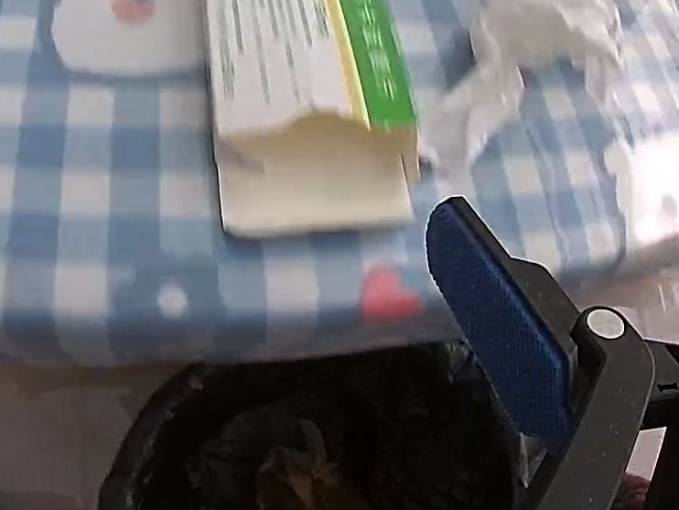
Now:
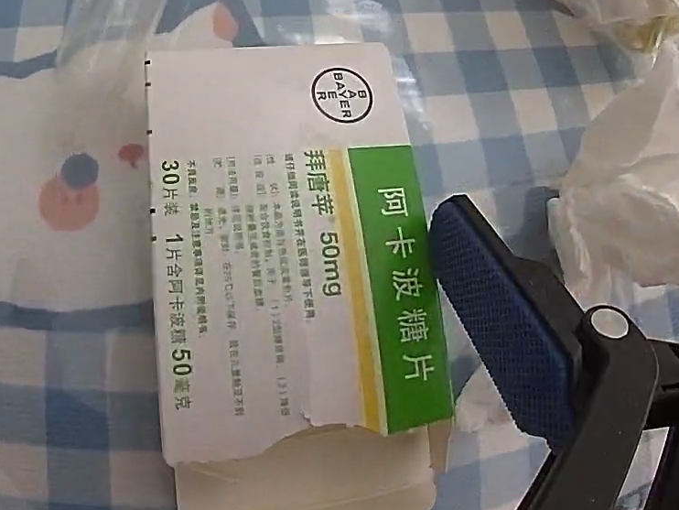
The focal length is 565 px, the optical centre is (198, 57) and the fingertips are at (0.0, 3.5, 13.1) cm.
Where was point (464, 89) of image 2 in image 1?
out of view
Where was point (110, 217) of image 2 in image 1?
[164, 18]
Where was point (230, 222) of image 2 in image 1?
out of view
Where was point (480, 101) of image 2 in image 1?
out of view
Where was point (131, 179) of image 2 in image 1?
out of view
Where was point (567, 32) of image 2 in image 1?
out of view
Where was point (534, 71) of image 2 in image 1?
out of view
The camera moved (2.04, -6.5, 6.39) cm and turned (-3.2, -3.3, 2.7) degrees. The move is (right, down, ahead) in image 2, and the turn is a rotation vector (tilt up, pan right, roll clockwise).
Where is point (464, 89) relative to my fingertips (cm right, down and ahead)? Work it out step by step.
In image 1: out of view, so can't triangulate
Depth by eye ~ 15.3 cm
Right of the camera ~ 7.8 cm
Down from the camera ~ 0.9 cm
From the fingertips = (right, down, depth) - fingertips = (7.8, 0.9, 15.3) - (0.0, 3.5, 13.1) = (7.8, -2.6, 2.2) cm
If I closed now, would that point be between the fingertips? no
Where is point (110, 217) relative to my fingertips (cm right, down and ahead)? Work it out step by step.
In image 1: (164, 18)
Lens distortion: small
With the camera's turn undone = (164, 18) rotated by (3.2, 3.3, -2.7) degrees = (194, -13)
Parallax in y = -13 - 217 = -230 px
Pixels from centre = -13 - 57 = -70 px
Depth = (focal length * move down - pixels from centre * move ahead) / parallax = (565 * (-6.5) - (-70) * 6.39) / (-230) = (-3672.5 - (-447.3)) / (-230) = -3225.2 / (-230) = 14.0 cm
Right of the camera ~ -2.3 cm
Down from the camera ~ 4.1 cm
From the fingertips = (right, down, depth) - fingertips = (-2.3, 4.1, 14.0) - (0.0, 3.5, 13.1) = (-2.3, 0.6, 0.9) cm
If I closed now, would that point be between the fingertips? maybe
